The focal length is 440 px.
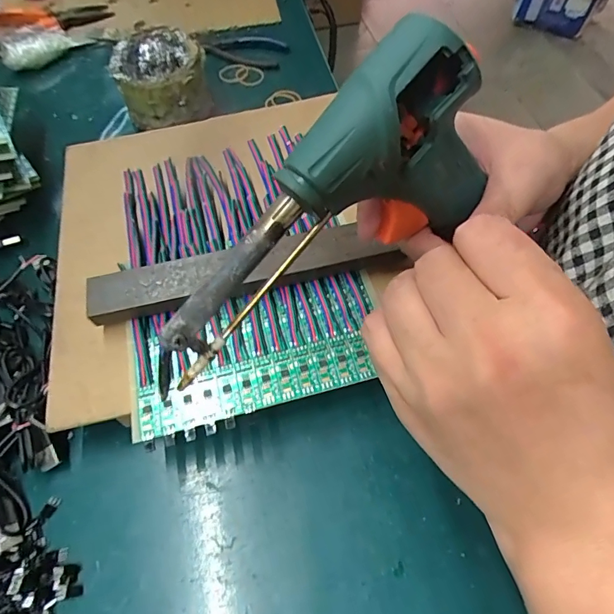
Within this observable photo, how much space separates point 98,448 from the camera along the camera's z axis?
288mm

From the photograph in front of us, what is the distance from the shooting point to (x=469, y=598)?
236 millimetres

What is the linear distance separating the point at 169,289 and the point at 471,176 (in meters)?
0.188

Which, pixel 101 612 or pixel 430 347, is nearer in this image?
pixel 430 347

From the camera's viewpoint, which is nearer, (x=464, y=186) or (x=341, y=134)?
(x=341, y=134)

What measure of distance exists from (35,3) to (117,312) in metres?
0.492

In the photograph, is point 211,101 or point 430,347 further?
point 211,101

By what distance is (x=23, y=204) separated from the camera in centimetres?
37.7

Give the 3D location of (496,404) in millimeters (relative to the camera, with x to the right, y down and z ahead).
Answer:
(56, 29, 129)

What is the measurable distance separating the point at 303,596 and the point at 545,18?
265.3cm

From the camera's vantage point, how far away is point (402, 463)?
0.899 ft

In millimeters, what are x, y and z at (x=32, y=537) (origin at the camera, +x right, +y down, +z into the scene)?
(-162, 136, 257)

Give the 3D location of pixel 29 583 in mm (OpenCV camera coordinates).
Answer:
(-154, 154, 242)

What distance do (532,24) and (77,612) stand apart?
8.894 ft

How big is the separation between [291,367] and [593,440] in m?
0.167

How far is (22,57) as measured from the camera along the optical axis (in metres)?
0.480

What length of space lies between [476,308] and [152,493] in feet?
0.751

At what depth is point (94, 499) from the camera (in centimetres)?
27.1

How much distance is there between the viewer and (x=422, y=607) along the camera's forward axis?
0.234 meters

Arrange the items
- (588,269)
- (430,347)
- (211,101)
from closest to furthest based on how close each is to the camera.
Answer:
(430,347) → (588,269) → (211,101)

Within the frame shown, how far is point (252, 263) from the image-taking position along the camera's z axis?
0.188 meters

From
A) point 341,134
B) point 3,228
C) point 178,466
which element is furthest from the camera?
point 3,228

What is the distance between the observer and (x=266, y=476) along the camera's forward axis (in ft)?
0.898
